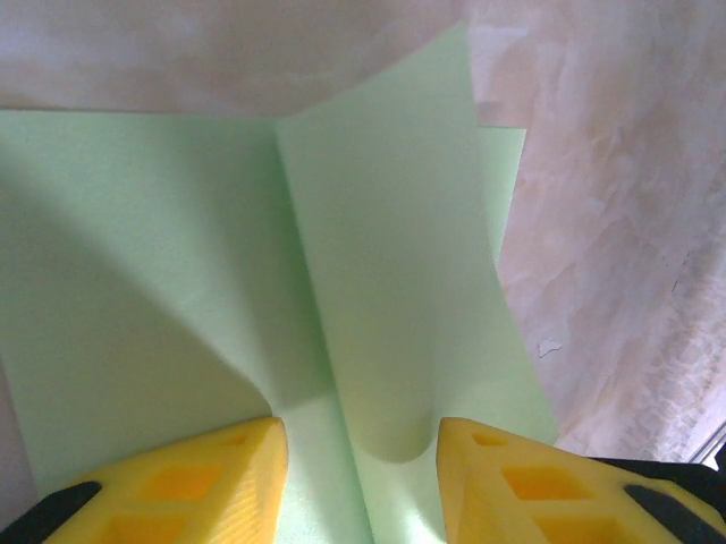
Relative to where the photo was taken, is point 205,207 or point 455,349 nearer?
point 205,207

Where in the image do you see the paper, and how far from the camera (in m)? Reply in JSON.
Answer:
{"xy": [137, 285], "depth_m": 0.066}

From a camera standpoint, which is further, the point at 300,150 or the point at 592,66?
the point at 592,66

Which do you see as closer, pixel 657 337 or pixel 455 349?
pixel 455 349

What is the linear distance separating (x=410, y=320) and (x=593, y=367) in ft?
0.426

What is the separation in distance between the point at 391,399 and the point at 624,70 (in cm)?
11.5

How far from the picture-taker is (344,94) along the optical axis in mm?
77

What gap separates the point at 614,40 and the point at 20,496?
164mm

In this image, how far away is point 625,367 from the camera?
0.706ft

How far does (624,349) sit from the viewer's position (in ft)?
0.677

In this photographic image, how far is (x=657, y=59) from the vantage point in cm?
13.7

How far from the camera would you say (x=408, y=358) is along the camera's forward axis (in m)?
0.103

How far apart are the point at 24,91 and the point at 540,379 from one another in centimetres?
16.4

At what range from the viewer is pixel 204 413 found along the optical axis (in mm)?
81

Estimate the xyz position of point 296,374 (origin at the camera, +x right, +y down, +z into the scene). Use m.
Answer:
(-0.012, 0.020, 0.091)

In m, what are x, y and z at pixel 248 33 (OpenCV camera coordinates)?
(-0.015, -0.035, 0.064)

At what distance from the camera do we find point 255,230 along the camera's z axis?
7.5cm

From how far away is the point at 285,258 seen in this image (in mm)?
80
